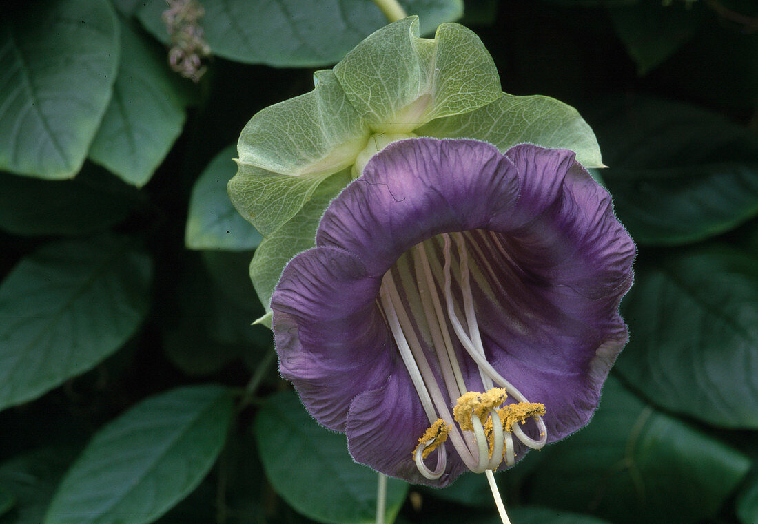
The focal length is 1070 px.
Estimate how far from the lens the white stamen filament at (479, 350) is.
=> Approximately 16.9 cm.
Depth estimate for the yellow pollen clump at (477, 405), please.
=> Approximately 16.0 cm.
